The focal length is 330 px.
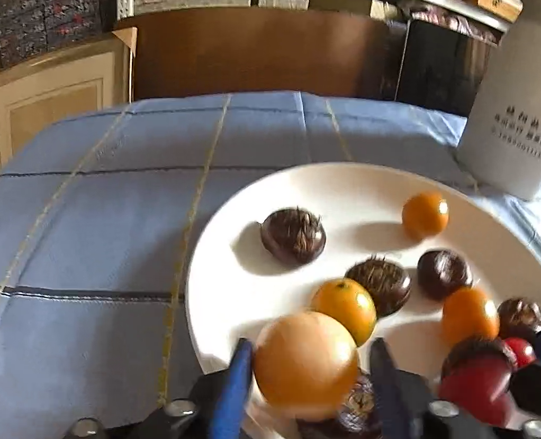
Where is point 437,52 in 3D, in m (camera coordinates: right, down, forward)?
(0.531, -0.591, 0.890)

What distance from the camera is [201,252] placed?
0.584 ft

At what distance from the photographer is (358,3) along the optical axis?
3.044 feet

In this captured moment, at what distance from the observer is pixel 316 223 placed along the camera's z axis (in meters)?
0.209

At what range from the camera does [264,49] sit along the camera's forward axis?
37.15 inches

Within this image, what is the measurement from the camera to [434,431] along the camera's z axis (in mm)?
59

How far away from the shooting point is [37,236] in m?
0.235

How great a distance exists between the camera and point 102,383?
148 millimetres

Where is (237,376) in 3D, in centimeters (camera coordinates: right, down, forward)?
(-1.1, 4.7, 9.1)

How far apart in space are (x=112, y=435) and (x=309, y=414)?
0.066 meters

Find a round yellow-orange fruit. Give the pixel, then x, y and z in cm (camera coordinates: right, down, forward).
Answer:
(307, 366), at (1.1, 4.7, 9.6)

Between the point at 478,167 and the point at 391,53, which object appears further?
the point at 391,53

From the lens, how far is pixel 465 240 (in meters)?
0.237

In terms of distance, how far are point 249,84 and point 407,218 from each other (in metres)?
0.898

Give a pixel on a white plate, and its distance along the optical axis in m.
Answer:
(209,258), 0.181 m

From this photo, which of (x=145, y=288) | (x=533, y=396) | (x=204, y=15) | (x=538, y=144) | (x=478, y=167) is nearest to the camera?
(x=533, y=396)

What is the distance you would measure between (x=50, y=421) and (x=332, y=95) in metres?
1.102

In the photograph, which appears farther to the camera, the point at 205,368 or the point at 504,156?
the point at 504,156

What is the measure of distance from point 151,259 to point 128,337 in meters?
0.064

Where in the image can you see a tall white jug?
[522, 131]
